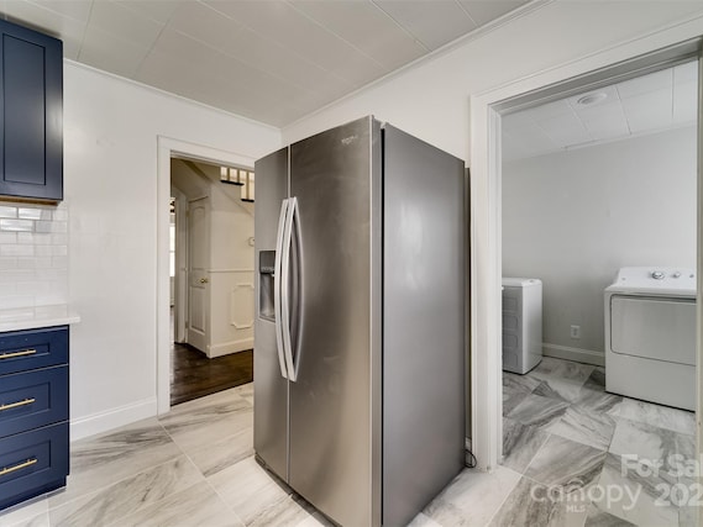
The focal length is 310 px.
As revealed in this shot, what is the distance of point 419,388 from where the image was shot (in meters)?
1.44

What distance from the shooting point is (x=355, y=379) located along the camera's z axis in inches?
50.3

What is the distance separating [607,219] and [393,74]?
111 inches

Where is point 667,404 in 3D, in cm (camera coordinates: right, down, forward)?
(253, 113, 250)

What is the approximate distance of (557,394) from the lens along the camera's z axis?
2745 millimetres

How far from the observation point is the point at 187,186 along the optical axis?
4225 millimetres

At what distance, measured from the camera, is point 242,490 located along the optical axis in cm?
163

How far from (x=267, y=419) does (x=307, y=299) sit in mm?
793

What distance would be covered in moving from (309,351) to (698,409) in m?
1.60

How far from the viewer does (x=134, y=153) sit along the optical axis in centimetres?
233

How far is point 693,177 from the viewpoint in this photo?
9.63 feet

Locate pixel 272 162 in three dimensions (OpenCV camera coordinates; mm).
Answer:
(-418, -536, 1669)

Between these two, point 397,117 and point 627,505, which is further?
point 397,117

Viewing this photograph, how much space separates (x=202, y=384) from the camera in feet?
9.93

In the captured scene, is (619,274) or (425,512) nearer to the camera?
(425,512)

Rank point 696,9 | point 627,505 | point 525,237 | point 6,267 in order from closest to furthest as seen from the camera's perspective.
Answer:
1. point 696,9
2. point 627,505
3. point 6,267
4. point 525,237

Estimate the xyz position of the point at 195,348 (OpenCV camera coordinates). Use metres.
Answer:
(-2.06, 1.13, 4.18)

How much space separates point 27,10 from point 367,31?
179 cm

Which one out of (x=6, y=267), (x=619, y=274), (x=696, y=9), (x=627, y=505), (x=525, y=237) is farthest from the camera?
(x=525, y=237)

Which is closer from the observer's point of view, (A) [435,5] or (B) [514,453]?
(A) [435,5]

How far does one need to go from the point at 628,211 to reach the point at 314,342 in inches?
142

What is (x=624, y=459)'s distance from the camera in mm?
1852

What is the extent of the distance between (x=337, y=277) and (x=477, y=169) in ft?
3.50
